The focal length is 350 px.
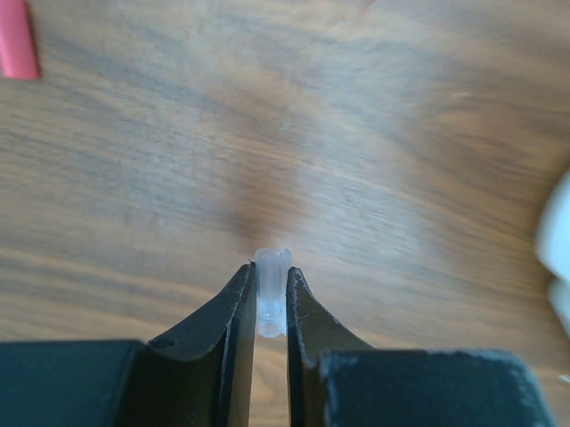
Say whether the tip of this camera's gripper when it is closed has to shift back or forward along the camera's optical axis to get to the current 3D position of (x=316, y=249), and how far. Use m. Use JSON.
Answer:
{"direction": "forward", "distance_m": 0.043}

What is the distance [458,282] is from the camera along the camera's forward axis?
0.677 ft

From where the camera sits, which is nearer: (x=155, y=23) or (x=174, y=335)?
(x=174, y=335)

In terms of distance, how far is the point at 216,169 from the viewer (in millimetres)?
171

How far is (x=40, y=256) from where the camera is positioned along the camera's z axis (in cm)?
18.0

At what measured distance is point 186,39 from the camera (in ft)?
0.489

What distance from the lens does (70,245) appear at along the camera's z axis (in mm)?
179

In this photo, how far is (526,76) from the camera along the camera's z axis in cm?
16.6

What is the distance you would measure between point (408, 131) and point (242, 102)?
3.22 inches

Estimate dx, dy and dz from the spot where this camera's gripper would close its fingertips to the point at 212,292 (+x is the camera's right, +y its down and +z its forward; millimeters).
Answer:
(-36, 19, 48)

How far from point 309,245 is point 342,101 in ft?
0.251

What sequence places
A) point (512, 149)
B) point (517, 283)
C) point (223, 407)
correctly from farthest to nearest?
point (517, 283)
point (512, 149)
point (223, 407)

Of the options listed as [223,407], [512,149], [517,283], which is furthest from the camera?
[517,283]

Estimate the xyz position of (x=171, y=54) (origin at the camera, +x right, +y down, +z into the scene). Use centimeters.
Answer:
(-5.2, -7.1, 15.1)

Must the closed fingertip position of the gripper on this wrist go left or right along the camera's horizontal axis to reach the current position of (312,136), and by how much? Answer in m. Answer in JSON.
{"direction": "right", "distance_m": 0.019}

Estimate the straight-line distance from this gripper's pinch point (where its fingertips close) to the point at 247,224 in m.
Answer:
0.042

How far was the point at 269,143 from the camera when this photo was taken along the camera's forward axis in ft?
0.552

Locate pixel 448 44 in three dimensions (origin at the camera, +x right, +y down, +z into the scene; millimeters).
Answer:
(73, -79, 158)

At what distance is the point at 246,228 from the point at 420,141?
3.91 inches

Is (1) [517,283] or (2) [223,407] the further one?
(1) [517,283]

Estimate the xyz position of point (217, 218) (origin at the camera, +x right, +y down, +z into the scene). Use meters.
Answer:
(-0.038, 0.001, 0.180)

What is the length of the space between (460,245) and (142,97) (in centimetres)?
18.4

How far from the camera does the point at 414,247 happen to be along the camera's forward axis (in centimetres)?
19.6

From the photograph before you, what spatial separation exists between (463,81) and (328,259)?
4.41 inches

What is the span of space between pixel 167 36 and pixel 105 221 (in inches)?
3.74

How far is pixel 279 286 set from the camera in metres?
0.137
